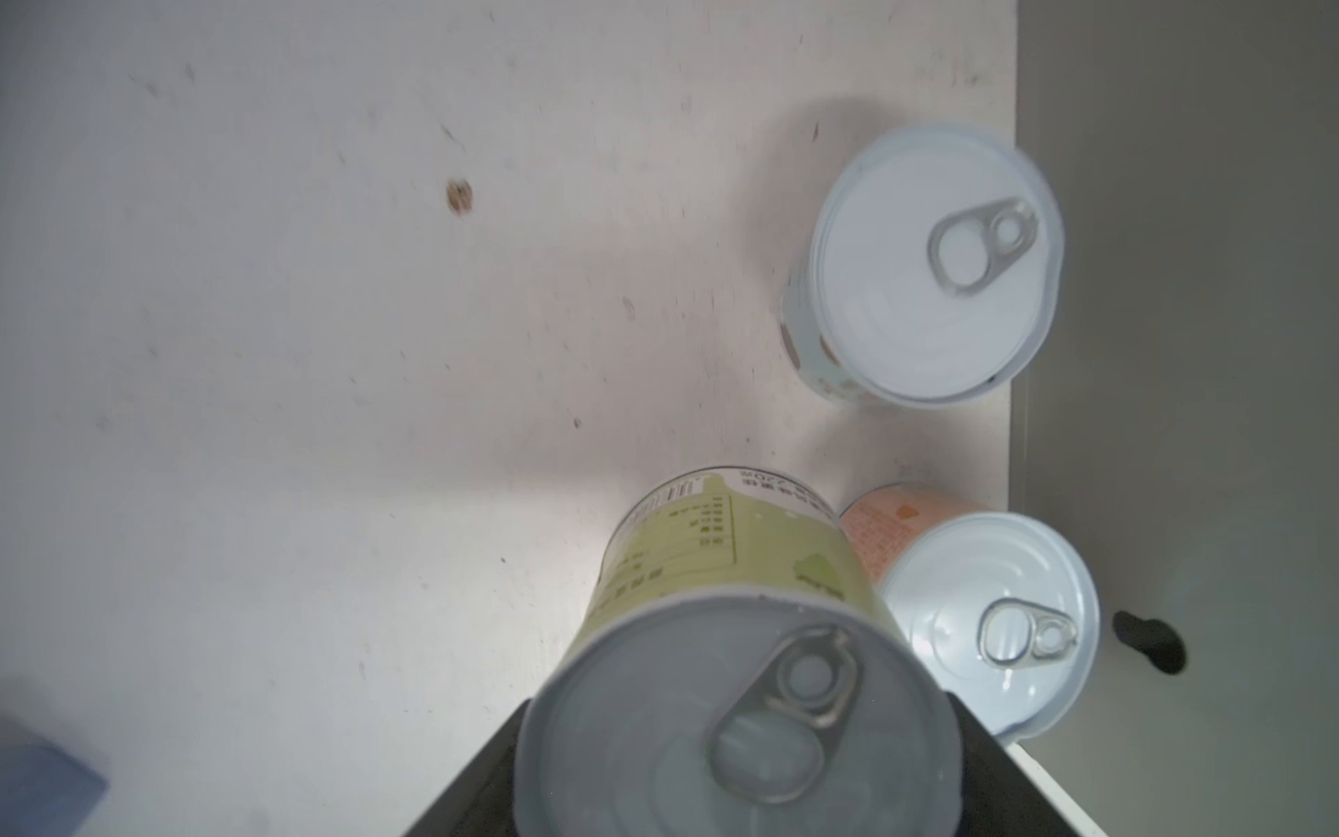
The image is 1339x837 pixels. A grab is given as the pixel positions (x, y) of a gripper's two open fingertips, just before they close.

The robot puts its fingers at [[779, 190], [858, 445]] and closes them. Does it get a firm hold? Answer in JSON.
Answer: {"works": true}

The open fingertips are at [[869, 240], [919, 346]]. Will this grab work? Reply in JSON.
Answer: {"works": false, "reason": "too_narrow"}

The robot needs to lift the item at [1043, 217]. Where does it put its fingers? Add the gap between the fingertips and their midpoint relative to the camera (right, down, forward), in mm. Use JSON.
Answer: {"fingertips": [[836, 168], [950, 413]], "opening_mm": 90, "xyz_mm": [63, -54, 166]}

